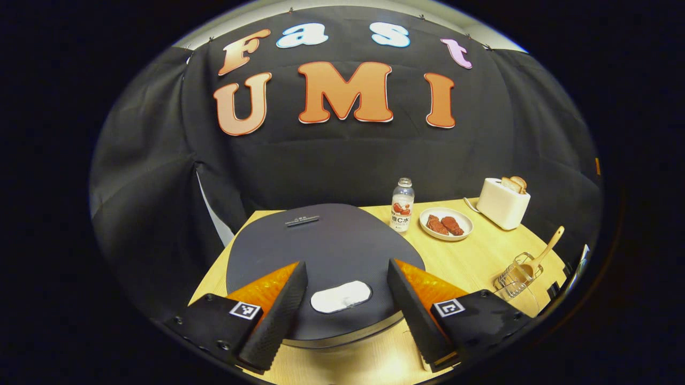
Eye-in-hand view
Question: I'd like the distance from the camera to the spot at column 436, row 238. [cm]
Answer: 43.7 cm

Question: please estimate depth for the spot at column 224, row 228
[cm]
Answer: 82.0 cm

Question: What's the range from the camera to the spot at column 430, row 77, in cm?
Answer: 47.8 cm

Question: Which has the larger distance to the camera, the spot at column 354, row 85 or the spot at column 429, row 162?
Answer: The spot at column 429, row 162

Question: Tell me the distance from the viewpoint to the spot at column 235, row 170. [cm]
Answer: 70.5 cm

